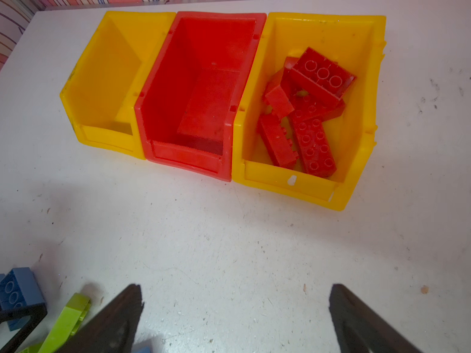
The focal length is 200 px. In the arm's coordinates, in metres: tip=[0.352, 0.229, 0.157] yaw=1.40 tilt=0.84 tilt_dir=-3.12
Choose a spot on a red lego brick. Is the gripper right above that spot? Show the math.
Red lego brick: at (315, 73)
Where the gripper would land: (259, 274)
Offset right in the image: about 0.080 m
Offset up in the image: about 0.200 m
Image right, in the arm's axes = (cos(yaw), sin(yaw)) = (cos(1.40), sin(1.40)) = (0.170, 0.985)
Image up, in the arm's axes = (-sin(yaw), cos(yaw)) = (-0.985, 0.170)
Move = offset right * image right + offset up * image up = 0.080 * (0.170, 0.985) + 0.200 * (-0.985, 0.170) = (-0.183, 0.113) m
Goal = tip + move = (0.352, 0.229) + (-0.183, 0.113) = (0.169, 0.342) m
Length of the move = sqrt((-0.183)^2 + 0.113^2) = 0.215 m
Lined up (within 0.02 m)? 0.215 >= 0.02, so no
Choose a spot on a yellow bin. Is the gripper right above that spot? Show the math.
Yellow bin: at (345, 38)
Where the gripper would land: (259, 274)
Offset right in the image: about 0.113 m
Offset up in the image: about 0.226 m
Image right, in the arm's axes = (cos(yaw), sin(yaw)) = (cos(1.40), sin(1.40)) = (0.170, 0.985)
Image up, in the arm's axes = (-sin(yaw), cos(yaw)) = (-0.985, 0.170)
Move = offset right * image right + offset up * image up = 0.113 * (0.170, 0.985) + 0.226 * (-0.985, 0.170) = (-0.203, 0.150) m
Goal = tip + move = (0.352, 0.229) + (-0.203, 0.150) = (0.149, 0.379) m
Length of the move = sqrt((-0.203)^2 + 0.150^2) = 0.252 m
Lined up (within 0.02 m)? 0.252 >= 0.02, so no
